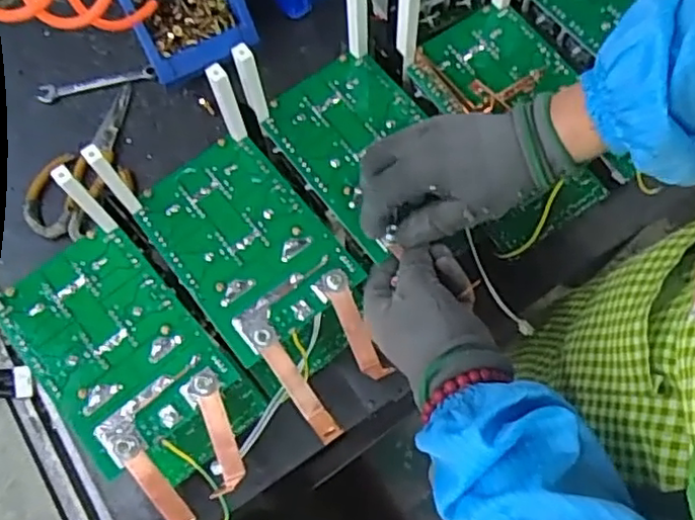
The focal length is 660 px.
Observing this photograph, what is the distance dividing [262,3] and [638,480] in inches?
23.04

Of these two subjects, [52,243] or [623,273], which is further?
[52,243]

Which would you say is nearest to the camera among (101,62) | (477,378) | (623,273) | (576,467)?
(576,467)

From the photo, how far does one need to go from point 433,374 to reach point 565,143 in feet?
0.556

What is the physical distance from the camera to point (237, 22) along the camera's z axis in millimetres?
677

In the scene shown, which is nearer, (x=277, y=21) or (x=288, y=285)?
(x=288, y=285)

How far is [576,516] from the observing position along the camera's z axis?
311 mm

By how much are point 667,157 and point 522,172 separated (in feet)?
0.290

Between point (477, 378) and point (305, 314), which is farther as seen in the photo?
point (305, 314)

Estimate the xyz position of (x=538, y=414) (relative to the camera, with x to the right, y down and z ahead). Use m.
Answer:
(0.103, 0.084, 0.355)

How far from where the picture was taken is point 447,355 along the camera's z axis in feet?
1.307

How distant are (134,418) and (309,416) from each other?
12.2 cm

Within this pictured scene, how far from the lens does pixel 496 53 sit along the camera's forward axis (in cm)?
54.5

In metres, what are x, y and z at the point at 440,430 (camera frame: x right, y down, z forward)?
(0.051, 0.094, 0.361)

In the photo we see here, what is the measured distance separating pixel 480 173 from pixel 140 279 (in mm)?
261

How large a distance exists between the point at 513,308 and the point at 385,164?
0.727ft

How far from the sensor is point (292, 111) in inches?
21.02

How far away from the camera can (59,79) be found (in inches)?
27.62

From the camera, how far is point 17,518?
0.570m

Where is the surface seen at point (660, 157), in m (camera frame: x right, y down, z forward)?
(0.180, -0.059, 0.378)

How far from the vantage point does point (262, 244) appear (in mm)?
500

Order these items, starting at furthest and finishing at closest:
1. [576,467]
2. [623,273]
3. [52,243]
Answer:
1. [52,243]
2. [623,273]
3. [576,467]

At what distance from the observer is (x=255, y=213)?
506 mm
